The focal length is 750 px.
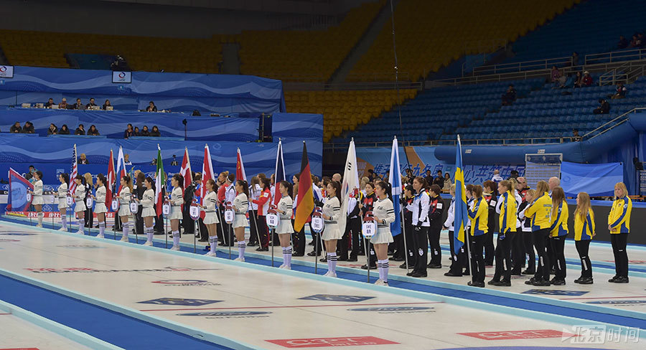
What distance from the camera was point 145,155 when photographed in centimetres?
2977

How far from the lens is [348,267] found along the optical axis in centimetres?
1477

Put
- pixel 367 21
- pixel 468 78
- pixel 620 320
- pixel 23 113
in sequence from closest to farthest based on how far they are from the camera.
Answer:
pixel 620 320
pixel 23 113
pixel 468 78
pixel 367 21

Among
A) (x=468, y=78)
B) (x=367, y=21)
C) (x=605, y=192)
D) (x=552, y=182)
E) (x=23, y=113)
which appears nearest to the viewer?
(x=552, y=182)

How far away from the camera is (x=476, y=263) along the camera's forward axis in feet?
40.5

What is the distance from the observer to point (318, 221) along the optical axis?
1343 cm

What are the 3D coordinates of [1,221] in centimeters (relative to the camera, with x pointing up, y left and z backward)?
(-157, 1089, -2556)

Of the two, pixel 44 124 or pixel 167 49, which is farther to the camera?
pixel 167 49

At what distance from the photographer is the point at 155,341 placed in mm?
7832

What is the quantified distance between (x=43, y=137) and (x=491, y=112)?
1848 cm

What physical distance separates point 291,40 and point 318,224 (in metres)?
32.3

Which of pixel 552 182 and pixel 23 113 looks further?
pixel 23 113

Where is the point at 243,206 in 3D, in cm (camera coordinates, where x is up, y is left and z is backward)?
(-65, 166, -1576)

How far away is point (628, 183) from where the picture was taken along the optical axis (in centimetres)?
2564

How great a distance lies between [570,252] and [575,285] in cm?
561

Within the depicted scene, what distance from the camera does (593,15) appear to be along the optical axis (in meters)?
36.5

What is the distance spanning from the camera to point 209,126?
106 feet

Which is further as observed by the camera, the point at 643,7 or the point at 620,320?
the point at 643,7

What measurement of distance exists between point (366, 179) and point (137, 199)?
7016 mm

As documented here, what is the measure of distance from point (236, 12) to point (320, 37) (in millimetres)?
5382

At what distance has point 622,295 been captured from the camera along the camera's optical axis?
1170cm

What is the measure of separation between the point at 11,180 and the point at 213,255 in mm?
13623

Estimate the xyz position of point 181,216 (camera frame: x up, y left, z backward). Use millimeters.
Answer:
(-993, 3353, -17844)
